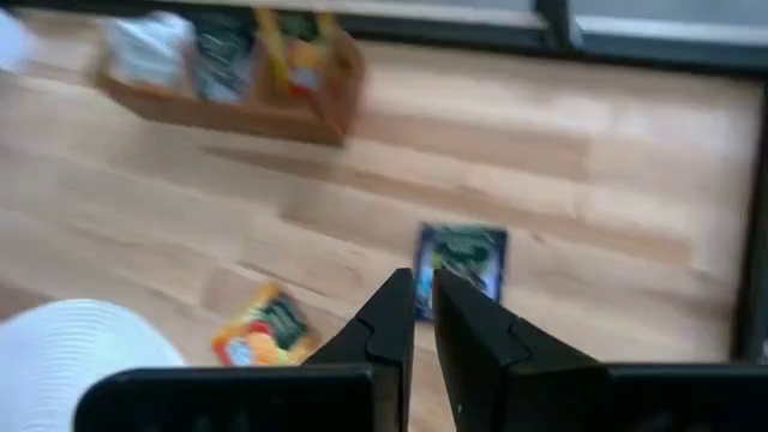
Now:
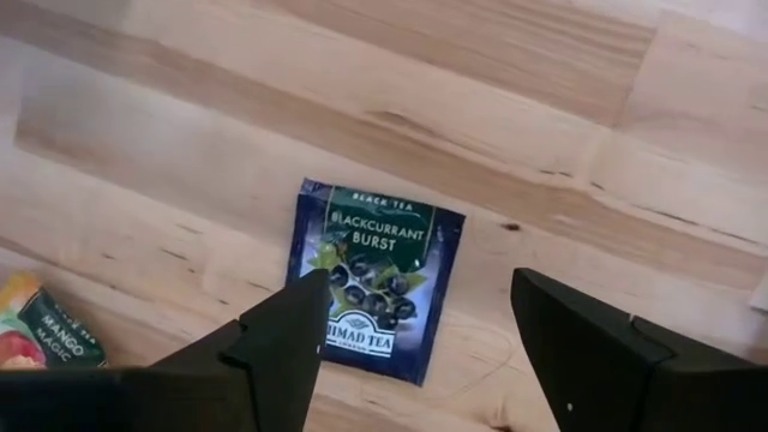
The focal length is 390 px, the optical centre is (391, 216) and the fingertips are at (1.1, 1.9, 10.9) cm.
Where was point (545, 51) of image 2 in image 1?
[538, 153]
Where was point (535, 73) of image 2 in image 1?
[536, 163]
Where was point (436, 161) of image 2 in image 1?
[489, 207]
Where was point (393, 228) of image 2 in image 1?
[470, 242]
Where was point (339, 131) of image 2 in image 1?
[438, 197]
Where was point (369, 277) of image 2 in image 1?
[460, 269]
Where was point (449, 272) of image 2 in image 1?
[503, 264]
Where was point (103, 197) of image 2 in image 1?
[317, 242]
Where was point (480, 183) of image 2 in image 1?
[515, 215]
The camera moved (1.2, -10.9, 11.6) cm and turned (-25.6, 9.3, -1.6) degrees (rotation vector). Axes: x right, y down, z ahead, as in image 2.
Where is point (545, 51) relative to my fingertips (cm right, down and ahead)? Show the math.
Same point in image 1: (538, 153)
Lens distortion: small
With the camera's turn undone = (538, 153) rotated by (25.6, -9.3, 1.6) degrees = (494, -41)
Parallax in y = -41 - 51 = -92 px
Pixels from centre = -41 - 216 = -257 px
Depth = (focal length · move down - pixels from centre · move ahead) / parallax = (390 · (-10.9) - (-257) · 11.6) / (-92) = (-4251 - (-2981.2)) / (-92) = -1269.8 / (-92) = 13.8 cm
Right of the camera = (x - centre x) · depth / focal length = (545 - 391) · 13.8 / 390 = 5.4 cm
Down from the camera = (y - centre y) · depth / focal length = (51 - 216) · 13.8 / 390 = -5.8 cm
From the fingertips = (right, down, depth) - fingertips = (5.4, -5.8, 13.8) - (1.1, 1.9, 10.9) = (4.3, -7.7, 2.9) cm
Would the fingertips close on that exact spot? no
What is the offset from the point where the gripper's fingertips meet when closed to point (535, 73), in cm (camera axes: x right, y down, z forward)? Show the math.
Same point in image 1: (536, 163)
Lens distortion: small
With the camera's turn undone = (536, 163) rotated by (25.6, -9.3, 1.6) degrees = (490, -28)
Parallax in y = -28 - 73 = -101 px
Pixels from centre = -28 - 216 = -244 px
Depth = (focal length · move down - pixels from centre · move ahead) / parallax = (390 · (-10.9) - (-244) · 11.6) / (-101) = (-4251 - (-2830.4)) / (-101) = -1420.6 / (-101) = 14.1 cm
Right of the camera = (x - centre x) · depth / focal length = (535 - 391) · 14.1 / 390 = 5.2 cm
Down from the camera = (y - centre y) · depth / focal length = (73 - 216) · 14.1 / 390 = -5.2 cm
From the fingertips = (right, down, depth) - fingertips = (5.2, -5.2, 14.1) - (1.1, 1.9, 10.9) = (4.1, -7.1, 3.2) cm
Would the fingertips close on that exact spot? no
